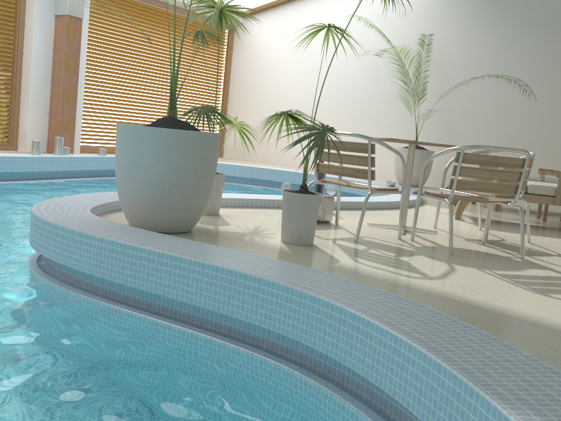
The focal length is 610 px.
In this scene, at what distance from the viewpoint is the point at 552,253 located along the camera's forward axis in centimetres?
458

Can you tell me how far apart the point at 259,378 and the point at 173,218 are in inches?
61.3

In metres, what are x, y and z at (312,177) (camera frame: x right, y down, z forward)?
(0.53, -0.54, 10.02)

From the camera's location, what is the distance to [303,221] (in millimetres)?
3782

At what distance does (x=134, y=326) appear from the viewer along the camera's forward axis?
276 cm

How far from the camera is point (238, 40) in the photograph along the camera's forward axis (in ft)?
44.6

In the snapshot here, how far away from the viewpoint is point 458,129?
11.1 meters

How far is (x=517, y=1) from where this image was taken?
10.5 m

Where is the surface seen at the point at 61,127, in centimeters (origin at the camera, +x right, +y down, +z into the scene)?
(-348, -131, 947)

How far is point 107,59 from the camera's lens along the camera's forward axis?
1100cm

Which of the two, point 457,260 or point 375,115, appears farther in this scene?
point 375,115

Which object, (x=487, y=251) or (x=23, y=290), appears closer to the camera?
(x=23, y=290)

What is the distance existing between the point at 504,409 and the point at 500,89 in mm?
10111

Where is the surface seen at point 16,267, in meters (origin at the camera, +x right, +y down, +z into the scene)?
(-1.57, 0.34, 3.56)

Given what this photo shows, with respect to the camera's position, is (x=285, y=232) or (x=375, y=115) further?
(x=375, y=115)

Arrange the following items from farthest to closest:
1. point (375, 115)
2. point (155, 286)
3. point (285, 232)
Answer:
point (375, 115)
point (285, 232)
point (155, 286)

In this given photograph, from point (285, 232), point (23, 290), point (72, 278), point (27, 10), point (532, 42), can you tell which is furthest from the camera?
point (532, 42)

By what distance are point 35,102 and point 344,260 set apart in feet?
24.5

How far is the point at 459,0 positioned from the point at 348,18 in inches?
85.7

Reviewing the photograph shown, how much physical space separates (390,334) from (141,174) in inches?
80.7

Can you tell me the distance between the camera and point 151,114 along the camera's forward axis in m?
12.2

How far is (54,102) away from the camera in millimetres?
9493

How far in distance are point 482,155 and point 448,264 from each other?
33.0 inches
